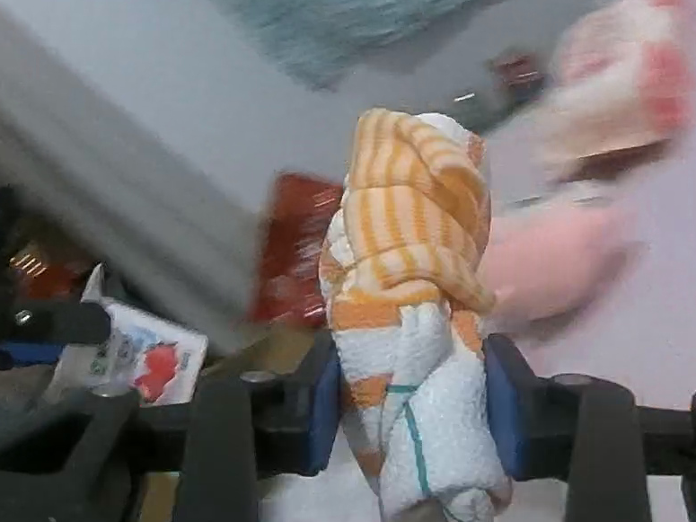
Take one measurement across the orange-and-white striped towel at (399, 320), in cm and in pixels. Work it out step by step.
Actual span ≈ 3.1 cm
Edges: (329, 326), (482, 315)
Span in the image = sqrt((482 - 329)^2 + (326 - 315)^2) = 153 px
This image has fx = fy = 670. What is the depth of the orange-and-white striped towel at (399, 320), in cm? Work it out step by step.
Distance = focal length * actual span / span in the image = 670 * 3.1 / 153 = 13.6 cm
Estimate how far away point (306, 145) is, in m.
1.98
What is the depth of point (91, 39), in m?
1.65
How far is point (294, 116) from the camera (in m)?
1.94
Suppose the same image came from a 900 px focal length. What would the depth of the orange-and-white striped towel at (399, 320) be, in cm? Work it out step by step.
Distance = focal length * actual span / span in the image = 900 * 3.1 / 153 = 18.2 cm
